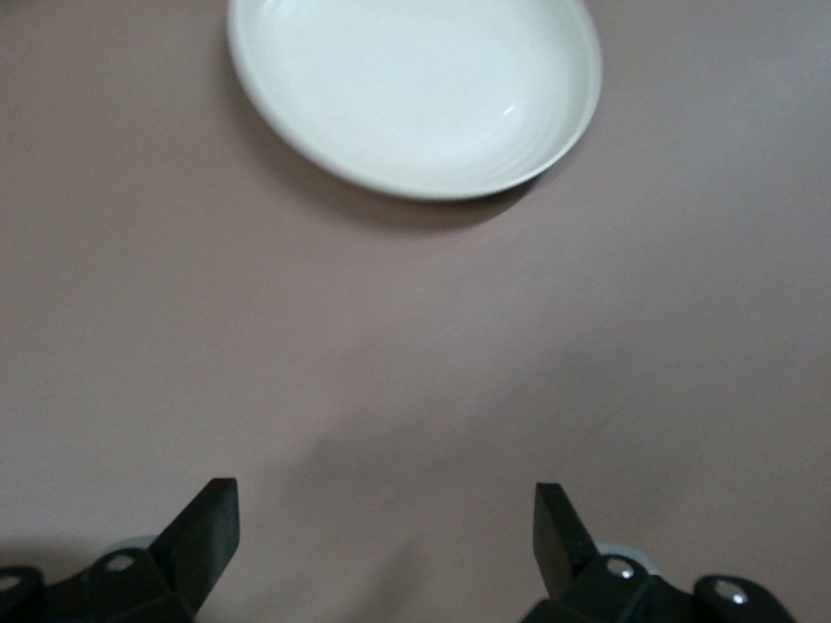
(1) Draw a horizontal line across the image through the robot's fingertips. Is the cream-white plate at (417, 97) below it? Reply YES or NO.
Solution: NO
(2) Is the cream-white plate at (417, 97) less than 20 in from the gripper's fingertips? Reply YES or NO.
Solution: YES
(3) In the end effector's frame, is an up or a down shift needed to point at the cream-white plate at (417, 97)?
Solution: up
